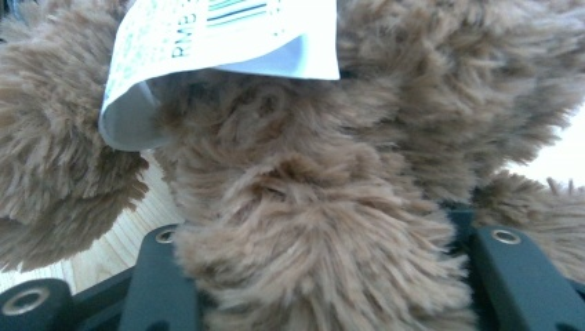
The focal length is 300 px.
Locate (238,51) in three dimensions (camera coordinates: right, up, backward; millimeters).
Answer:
(-12, 26, -69)

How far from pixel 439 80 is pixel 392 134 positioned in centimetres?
1.6

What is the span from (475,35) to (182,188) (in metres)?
0.079

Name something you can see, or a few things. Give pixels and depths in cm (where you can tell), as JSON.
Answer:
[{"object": "toy", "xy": [318, 206], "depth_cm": 6.6}, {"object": "label", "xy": [221, 40]}]

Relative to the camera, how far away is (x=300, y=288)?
0.191 ft

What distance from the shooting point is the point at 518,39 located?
0.231 feet

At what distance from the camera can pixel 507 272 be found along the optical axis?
6.3cm

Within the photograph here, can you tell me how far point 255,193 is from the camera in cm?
6.8

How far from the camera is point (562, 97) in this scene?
0.077 m

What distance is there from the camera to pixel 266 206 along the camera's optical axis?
0.066 m

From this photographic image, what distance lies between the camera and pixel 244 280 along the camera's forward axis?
0.061m

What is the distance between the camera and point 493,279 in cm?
6.3

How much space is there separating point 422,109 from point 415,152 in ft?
0.036

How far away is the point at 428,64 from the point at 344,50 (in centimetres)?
2.0

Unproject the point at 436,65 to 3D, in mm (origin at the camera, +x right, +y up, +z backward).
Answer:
(34, 23, -69)
